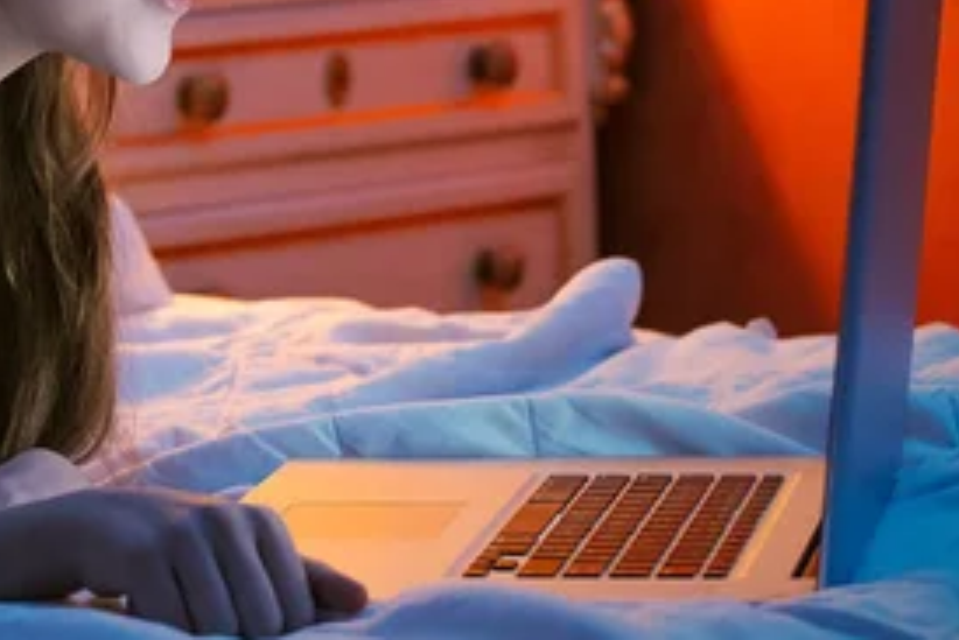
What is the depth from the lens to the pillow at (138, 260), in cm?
198.7
